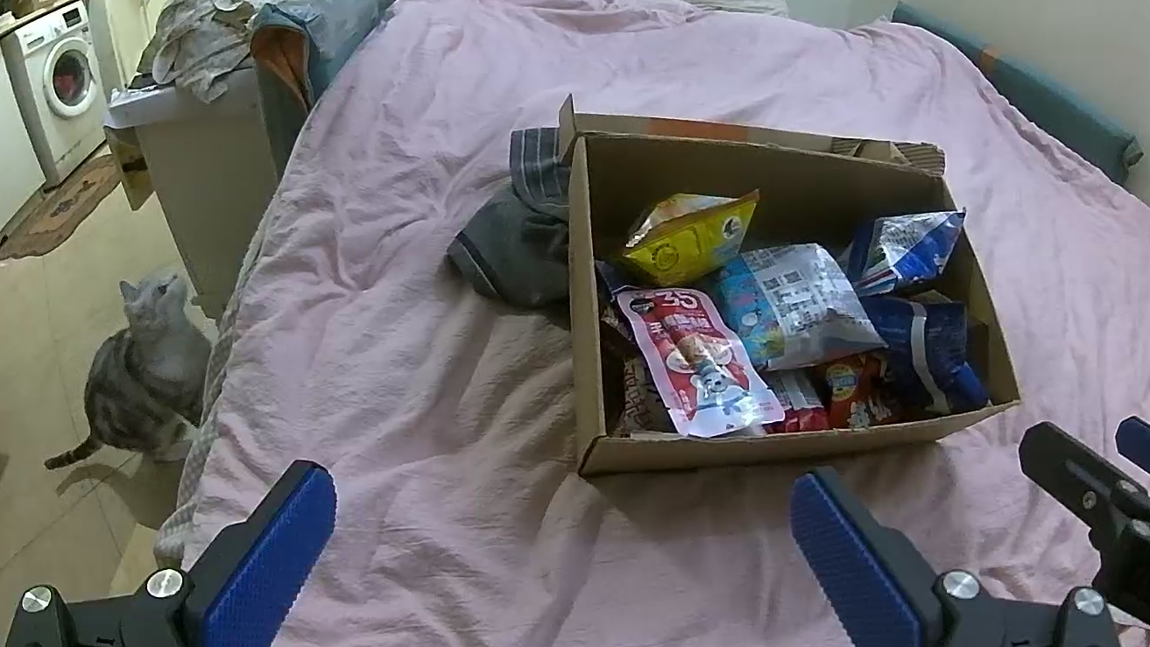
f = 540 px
- If the robot turns its camera a little to the right, does the open cardboard box seen at (769, 449) move toward the middle of the view? Return JSON.
- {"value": "yes"}
- Which way, left or right, should the robot turn its wrist to bring the open cardboard box seen at (769, 449) to the middle of the picture? Return JSON.
- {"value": "right"}
